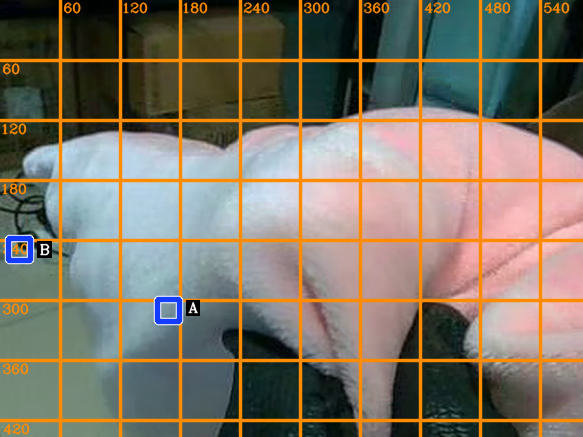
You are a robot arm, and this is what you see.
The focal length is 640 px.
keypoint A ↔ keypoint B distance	54.2 inches.
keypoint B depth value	53.5 inches.
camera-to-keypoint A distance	4.0 inches.
